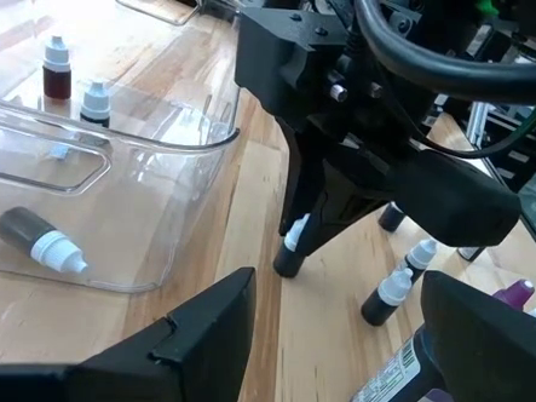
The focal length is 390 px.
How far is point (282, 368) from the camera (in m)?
0.22
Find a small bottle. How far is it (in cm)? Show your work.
Pixel: (24, 230)
Edge pixels: (0, 215), (85, 267)
Size in pixels = sqrt((85 - 0)^2 + (267 - 215)^2) = 100 px
Real size ≈ 4.9 cm
Distance = focal length * real size / size in pixels = 390 * 4.9 / 100 = 19.1 cm
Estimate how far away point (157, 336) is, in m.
0.07
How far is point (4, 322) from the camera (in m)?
0.18
